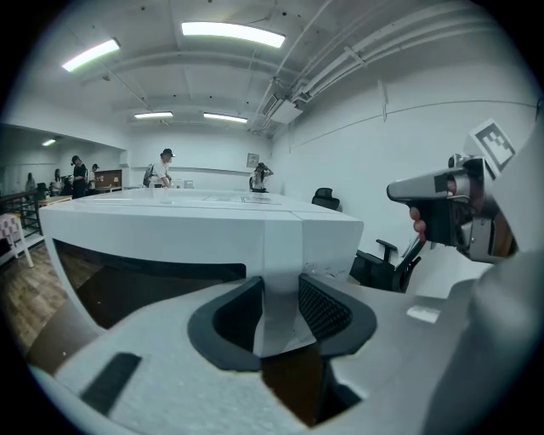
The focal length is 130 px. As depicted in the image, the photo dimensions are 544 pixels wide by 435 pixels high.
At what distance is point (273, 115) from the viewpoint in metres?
2.795

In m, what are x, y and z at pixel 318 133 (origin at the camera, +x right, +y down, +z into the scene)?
(0.869, -1.678, 2.311)

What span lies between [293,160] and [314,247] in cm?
353.2

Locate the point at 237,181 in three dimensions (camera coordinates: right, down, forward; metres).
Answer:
(-1.509, -1.337, 4.846)

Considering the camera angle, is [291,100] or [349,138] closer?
[349,138]

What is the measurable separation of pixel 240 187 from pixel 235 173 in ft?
1.835

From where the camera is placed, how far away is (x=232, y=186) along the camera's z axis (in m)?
4.821

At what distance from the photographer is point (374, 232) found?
1349 millimetres

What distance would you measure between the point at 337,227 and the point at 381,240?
5.025 feet

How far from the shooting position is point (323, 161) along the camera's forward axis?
223.9 cm

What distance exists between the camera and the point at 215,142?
13.398 ft

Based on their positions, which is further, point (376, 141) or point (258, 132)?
point (258, 132)

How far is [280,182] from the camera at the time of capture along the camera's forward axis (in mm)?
4099

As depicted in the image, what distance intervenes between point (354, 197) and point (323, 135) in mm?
1415

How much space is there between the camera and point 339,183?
1901 millimetres

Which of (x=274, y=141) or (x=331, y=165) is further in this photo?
(x=274, y=141)

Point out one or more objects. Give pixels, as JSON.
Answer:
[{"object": "dark window", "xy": [144, 272]}]

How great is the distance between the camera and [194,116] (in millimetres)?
3225
